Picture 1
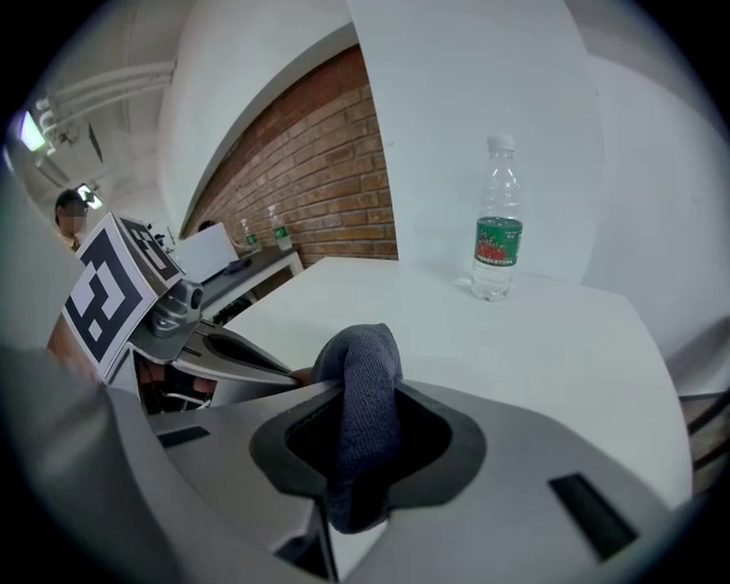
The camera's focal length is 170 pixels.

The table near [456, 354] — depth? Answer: 17.8 centimetres.
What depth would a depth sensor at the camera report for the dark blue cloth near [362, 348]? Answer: 9.6 centimetres.
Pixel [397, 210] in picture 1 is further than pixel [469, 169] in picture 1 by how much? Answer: 11.3 centimetres.
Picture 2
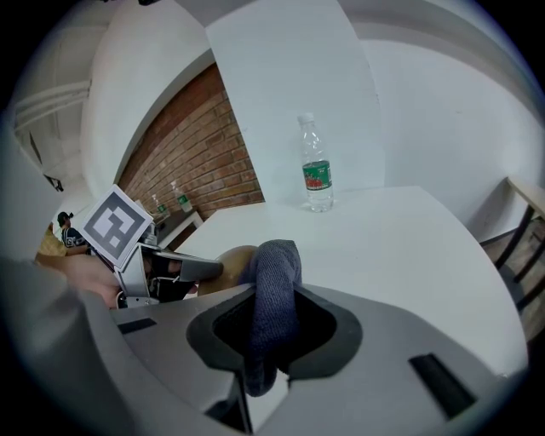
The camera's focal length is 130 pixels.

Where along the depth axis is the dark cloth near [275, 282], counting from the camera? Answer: 8.9 centimetres.
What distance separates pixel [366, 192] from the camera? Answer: 32.1 centimetres.
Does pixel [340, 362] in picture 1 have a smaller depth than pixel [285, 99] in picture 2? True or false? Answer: True.
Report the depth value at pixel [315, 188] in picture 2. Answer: 27.9 centimetres.
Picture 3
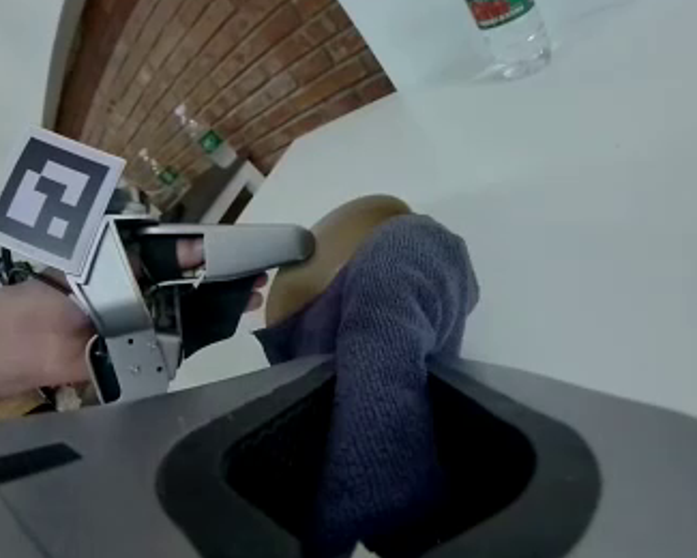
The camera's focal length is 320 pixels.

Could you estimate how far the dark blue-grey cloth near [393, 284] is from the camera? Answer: 10.6 centimetres.
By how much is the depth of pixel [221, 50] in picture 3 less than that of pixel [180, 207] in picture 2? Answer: 24.5 centimetres.
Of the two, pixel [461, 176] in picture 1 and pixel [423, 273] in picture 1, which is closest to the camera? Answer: Pixel [461, 176] in picture 1.
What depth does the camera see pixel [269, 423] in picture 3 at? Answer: 7.8 centimetres.
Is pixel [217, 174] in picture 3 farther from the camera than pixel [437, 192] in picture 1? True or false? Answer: True.
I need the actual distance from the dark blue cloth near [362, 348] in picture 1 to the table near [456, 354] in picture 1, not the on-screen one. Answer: 13.7 centimetres.
